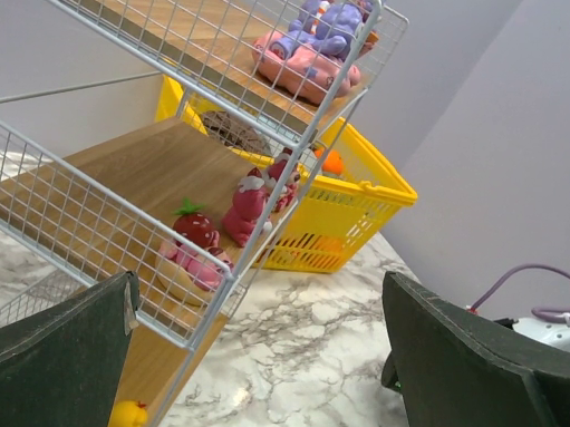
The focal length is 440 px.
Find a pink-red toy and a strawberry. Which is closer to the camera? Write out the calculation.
Pink-red toy: at (250, 195), depth ≈ 38.8 cm
Strawberry: at (193, 225), depth ≈ 31.9 cm
Depths: 31.9 < 38.8
Answer: strawberry
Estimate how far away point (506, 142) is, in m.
1.01
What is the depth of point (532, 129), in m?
0.97
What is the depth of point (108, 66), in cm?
74.1
